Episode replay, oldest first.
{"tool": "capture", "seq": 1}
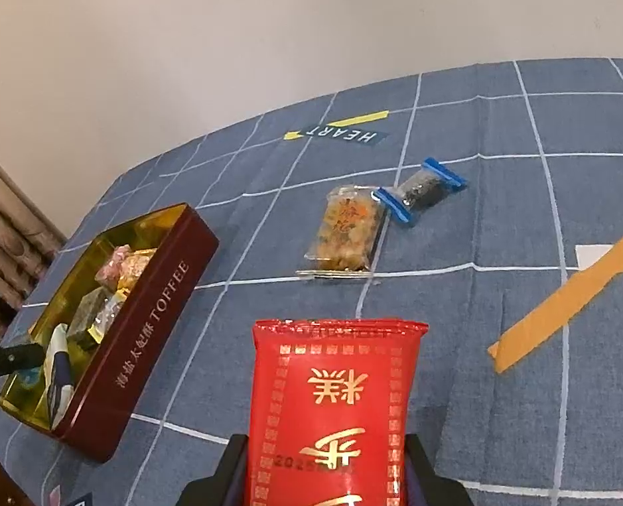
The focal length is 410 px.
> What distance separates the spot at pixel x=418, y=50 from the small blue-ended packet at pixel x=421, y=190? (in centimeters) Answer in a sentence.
They're about 30.4 centimeters apart.
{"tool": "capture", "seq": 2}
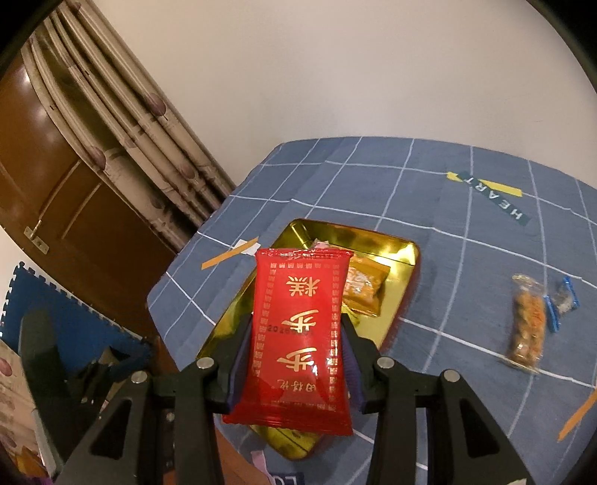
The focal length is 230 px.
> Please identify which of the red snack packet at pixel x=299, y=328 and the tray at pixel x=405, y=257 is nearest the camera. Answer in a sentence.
That's the red snack packet.
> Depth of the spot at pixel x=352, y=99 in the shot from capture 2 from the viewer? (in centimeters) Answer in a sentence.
The depth is 39.2 centimeters.
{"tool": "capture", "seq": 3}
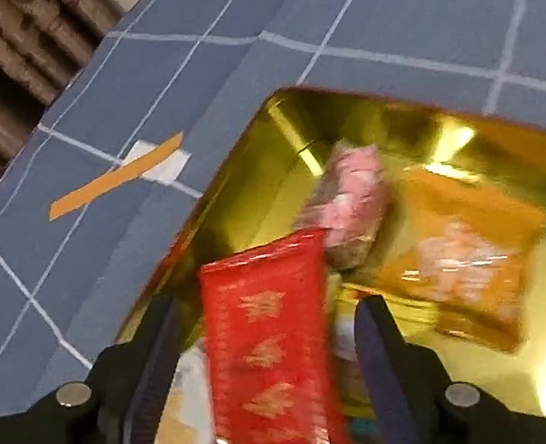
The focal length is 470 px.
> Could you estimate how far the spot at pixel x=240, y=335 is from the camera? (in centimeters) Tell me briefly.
Somewhere near 18.1 centimeters.
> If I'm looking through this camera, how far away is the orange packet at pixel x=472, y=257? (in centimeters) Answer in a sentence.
I'd estimate 16.3 centimeters.
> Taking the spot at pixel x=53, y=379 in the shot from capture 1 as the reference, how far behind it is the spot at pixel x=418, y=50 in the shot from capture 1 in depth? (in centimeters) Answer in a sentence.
It's 17.0 centimeters farther away.
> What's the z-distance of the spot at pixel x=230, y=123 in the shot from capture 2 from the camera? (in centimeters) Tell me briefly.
Close to 68.9 centimeters.
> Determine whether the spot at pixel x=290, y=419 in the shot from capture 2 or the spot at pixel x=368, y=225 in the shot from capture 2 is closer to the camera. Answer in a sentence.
It's the spot at pixel x=290, y=419 in the shot from capture 2.
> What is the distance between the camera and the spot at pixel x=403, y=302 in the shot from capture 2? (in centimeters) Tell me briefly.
Roughly 19.9 centimeters.
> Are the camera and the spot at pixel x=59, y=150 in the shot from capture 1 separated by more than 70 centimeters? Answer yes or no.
Yes
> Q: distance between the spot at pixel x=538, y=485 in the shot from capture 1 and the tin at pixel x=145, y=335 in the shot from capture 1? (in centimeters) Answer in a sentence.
I'd say 28.5 centimeters.
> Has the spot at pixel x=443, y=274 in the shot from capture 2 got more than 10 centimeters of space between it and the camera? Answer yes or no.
Yes
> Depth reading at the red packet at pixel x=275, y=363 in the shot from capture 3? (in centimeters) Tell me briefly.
16.9 centimeters.
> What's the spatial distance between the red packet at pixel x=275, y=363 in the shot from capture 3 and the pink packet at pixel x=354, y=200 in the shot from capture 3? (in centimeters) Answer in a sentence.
They're about 7.7 centimeters apart.
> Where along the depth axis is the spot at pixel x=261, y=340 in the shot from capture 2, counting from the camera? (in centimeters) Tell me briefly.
Roughly 10.6 centimeters.
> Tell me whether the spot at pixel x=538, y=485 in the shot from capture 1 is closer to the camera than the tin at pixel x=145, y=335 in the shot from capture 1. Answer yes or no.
Yes
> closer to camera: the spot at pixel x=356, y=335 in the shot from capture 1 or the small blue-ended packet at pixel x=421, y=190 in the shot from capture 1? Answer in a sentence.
The spot at pixel x=356, y=335 in the shot from capture 1 is in front.
